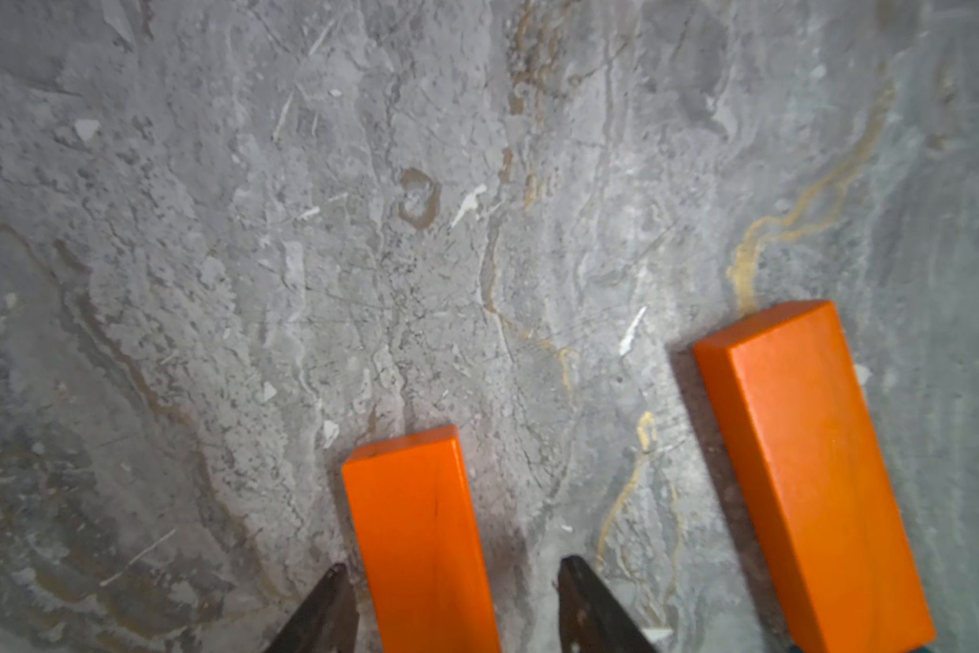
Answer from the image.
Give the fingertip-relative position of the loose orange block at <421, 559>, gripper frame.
9 millimeters to the left, 3 millimeters up, 2 millimeters forward
